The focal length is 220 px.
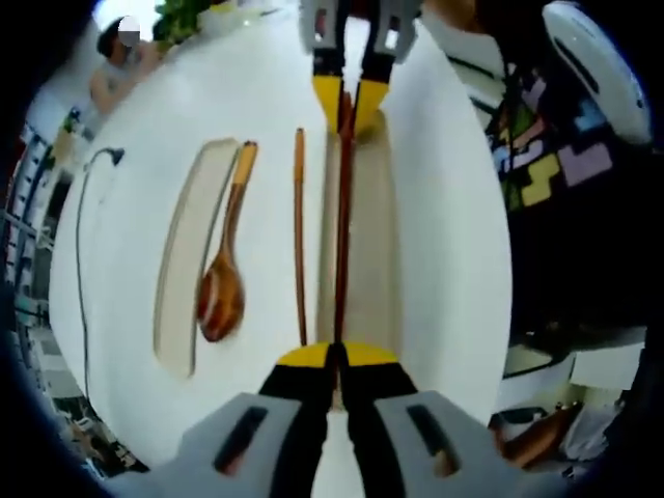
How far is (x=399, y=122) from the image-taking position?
7.46 inches

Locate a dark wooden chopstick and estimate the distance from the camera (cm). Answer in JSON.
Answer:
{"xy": [341, 223], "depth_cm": 15.6}

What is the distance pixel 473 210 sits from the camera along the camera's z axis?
160 millimetres

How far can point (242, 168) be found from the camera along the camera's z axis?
0.178 meters

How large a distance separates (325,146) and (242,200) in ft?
0.292

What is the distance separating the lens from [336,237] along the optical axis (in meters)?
0.160

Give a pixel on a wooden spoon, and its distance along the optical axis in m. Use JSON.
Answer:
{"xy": [222, 270], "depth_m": 0.149}

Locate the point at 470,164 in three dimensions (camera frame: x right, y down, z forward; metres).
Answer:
(0.130, -0.080, 0.173)

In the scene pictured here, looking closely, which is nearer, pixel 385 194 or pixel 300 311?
pixel 300 311

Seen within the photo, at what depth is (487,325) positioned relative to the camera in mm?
135

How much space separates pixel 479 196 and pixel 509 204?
0.069 meters

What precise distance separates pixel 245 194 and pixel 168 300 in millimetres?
127

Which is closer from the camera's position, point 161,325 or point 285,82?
point 161,325

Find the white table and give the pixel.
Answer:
(135, 223)

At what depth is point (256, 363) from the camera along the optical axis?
139mm

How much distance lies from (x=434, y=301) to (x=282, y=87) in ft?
0.961

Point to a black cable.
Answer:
[79,249]

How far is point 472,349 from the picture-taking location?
0.131m

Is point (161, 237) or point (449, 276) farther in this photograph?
point (161, 237)

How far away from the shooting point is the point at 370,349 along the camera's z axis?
91 millimetres

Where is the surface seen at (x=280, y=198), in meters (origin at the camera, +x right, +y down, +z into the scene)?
(-0.048, -0.039, 0.173)
